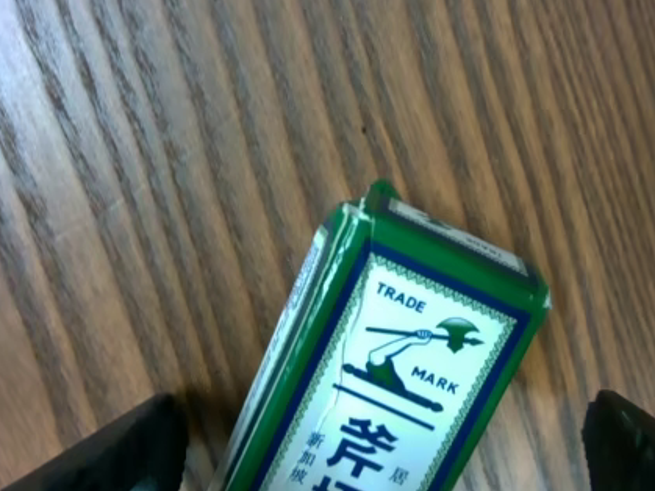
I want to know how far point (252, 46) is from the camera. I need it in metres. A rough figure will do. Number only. 0.09
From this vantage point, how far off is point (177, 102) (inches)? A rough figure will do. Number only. 4
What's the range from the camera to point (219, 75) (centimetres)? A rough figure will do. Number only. 9
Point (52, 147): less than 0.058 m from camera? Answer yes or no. No
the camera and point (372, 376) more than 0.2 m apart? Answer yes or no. No
